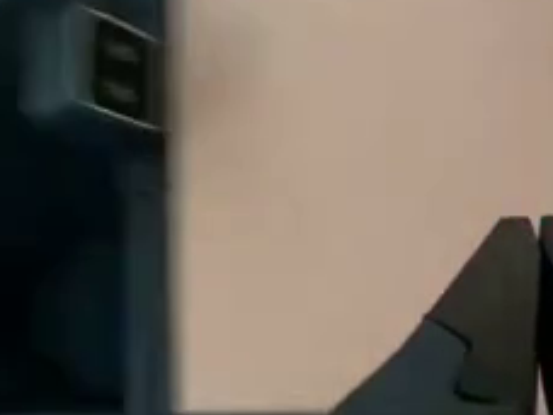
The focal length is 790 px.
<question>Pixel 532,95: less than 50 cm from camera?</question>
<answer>yes</answer>
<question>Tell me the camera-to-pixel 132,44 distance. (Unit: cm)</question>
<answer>32.8</answer>
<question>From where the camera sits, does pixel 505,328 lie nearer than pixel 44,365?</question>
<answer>yes</answer>
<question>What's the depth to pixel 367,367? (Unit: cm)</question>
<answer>28.8</answer>
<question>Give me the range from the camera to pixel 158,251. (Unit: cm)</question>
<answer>35.3</answer>
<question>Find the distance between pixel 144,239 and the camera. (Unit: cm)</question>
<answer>36.0</answer>
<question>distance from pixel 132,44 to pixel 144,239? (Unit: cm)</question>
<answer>8.4</answer>
